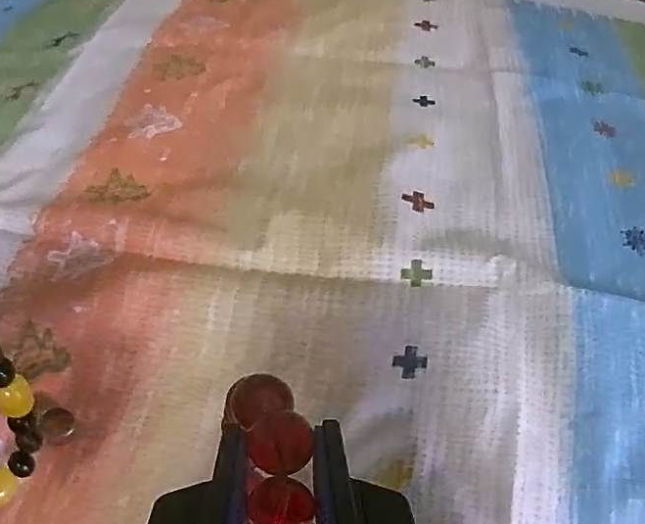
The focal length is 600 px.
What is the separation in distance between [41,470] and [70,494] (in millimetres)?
20

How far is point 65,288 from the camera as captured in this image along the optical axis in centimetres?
31.6

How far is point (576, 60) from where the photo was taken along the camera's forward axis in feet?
1.576

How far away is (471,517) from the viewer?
232 millimetres

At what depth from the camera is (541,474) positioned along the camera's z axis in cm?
24.5

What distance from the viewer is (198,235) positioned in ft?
1.118

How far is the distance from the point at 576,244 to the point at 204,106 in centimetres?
27.4

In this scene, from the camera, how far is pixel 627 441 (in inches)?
9.97

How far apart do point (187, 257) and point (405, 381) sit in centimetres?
13.9

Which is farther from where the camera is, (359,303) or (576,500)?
(359,303)

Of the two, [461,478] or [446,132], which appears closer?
[461,478]

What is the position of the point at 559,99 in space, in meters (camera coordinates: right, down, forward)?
(0.187, -0.129, 0.437)

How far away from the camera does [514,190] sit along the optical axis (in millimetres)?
365

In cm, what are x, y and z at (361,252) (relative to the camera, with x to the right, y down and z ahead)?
(2.1, -0.5, 32.9)

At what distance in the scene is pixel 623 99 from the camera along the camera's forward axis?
44.5 centimetres

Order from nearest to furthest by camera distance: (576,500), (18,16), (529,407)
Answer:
(576,500)
(529,407)
(18,16)

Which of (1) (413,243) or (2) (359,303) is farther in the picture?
(1) (413,243)

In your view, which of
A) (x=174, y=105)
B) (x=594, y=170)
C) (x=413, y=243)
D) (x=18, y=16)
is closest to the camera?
(x=413, y=243)

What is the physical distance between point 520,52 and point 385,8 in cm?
13.2

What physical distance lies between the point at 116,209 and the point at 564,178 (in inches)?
11.35

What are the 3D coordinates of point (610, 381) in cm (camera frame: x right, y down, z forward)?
(14.4, 5.7, 27.2)

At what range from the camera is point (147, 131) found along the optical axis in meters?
0.410

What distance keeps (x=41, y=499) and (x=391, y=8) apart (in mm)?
490
